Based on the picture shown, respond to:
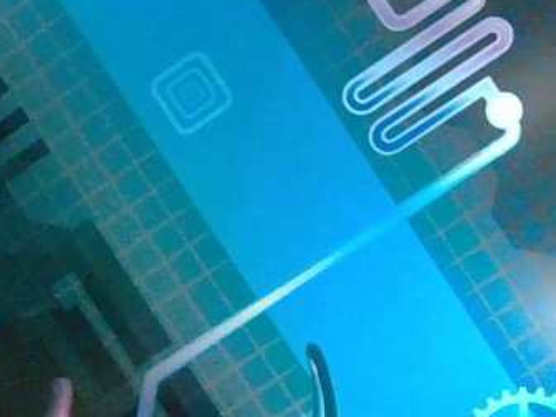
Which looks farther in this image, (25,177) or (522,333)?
(25,177)

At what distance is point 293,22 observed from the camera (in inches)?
28.90

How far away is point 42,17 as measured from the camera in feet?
2.540

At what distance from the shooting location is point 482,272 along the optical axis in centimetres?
69.7

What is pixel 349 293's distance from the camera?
717 mm

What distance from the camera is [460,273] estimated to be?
70.1cm

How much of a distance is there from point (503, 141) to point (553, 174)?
0.215ft

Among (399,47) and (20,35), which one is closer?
(399,47)

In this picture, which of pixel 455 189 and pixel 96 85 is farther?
pixel 96 85

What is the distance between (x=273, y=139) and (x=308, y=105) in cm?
5.5

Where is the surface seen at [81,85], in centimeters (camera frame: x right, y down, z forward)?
(-22.2, -13.9, 76.6)

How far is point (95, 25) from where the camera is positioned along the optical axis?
2.512 feet

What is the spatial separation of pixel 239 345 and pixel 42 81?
1.237 ft

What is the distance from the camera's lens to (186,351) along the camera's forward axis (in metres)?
0.741

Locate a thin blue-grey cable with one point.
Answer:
(328, 416)

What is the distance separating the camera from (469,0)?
708 mm

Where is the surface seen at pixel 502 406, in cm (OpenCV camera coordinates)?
(25.2, 22.1, 69.0)

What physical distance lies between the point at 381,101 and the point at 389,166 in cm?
7.2
